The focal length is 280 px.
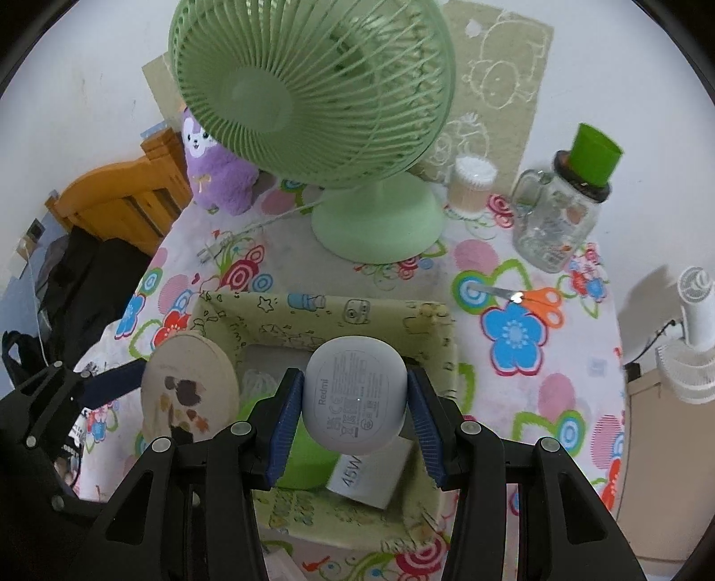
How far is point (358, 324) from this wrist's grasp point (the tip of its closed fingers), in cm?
6.3

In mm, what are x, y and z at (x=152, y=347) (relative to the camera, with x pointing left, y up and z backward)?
(269, -54, -289)

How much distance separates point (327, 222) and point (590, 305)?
36.1 centimetres

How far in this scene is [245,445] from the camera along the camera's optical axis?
6.9cm

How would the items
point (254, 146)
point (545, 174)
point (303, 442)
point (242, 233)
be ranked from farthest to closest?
point (242, 233) → point (545, 174) → point (303, 442) → point (254, 146)

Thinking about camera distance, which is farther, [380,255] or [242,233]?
[242,233]

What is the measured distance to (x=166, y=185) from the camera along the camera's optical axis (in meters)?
0.417

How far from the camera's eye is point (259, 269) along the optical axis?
32.4 cm

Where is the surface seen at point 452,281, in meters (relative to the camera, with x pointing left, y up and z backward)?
(-0.107, 0.027, -0.292)

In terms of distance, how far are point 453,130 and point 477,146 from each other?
4.0 cm

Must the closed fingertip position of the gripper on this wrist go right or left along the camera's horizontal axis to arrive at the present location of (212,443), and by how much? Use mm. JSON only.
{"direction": "left", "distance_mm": 44}

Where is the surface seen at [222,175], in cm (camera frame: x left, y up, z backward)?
(18.6, 18.2, -32.1)

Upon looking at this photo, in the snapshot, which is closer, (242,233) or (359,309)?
(359,309)

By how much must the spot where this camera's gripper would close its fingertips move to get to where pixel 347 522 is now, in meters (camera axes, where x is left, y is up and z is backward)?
(0.006, -0.096, -0.002)

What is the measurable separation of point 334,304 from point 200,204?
357mm

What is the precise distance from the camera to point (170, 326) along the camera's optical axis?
30.0 centimetres

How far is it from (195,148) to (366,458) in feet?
1.376

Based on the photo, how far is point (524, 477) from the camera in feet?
0.200

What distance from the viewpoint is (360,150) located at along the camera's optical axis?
15.1 centimetres

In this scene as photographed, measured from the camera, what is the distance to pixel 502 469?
5.6 centimetres

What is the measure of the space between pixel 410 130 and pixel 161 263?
0.407m

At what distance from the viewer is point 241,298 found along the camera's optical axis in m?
0.191

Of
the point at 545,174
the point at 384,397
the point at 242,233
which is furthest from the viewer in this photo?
the point at 242,233

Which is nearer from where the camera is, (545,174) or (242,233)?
(545,174)

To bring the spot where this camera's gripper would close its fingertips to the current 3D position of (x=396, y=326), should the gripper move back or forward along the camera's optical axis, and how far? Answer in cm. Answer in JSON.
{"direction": "forward", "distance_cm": 5.4}

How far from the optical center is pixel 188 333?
138 mm

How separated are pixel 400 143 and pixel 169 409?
0.211m
